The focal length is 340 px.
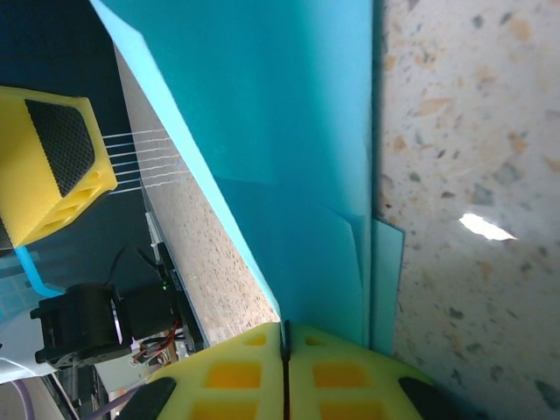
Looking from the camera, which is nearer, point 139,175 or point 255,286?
point 255,286

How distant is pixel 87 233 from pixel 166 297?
358 millimetres

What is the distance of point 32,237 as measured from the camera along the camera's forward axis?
122mm

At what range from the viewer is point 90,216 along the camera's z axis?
0.665 m

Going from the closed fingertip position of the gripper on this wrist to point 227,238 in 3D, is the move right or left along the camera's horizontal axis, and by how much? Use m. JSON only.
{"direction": "left", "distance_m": 0.028}

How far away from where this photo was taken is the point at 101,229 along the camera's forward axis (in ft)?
2.256

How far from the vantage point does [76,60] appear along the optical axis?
1.775 ft

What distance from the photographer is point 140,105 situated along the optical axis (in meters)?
0.379

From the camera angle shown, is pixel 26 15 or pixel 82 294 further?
pixel 26 15

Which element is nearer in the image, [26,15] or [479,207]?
[479,207]

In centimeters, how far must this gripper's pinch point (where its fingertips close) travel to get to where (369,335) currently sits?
2.7

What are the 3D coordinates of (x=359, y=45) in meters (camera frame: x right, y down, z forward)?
(0.012, -0.026, 0.053)

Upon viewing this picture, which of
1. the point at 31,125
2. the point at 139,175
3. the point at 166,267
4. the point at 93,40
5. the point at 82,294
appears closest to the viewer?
the point at 31,125

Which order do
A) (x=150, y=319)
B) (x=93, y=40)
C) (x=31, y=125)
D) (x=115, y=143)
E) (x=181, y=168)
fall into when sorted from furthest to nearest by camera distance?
(x=115, y=143)
(x=93, y=40)
(x=150, y=319)
(x=181, y=168)
(x=31, y=125)

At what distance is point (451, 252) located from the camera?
0.052 meters

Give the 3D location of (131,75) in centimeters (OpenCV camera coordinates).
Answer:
(-17.4, -16.1, 39.6)

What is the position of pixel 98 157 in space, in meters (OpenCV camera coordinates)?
(-0.052, -0.016, 0.096)

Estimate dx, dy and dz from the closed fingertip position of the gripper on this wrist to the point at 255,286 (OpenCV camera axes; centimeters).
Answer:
(-1.3, -0.3, 5.3)

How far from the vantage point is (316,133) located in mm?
65

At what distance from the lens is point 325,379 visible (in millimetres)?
65

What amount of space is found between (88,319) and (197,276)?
0.578 feet

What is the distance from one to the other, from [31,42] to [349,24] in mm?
643

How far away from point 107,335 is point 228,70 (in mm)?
393

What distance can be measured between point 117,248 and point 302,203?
2.425 ft

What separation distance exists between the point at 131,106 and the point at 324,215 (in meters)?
0.492

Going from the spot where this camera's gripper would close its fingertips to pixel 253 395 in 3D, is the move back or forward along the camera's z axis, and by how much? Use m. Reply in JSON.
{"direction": "back", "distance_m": 0.036}

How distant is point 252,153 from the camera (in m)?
0.072
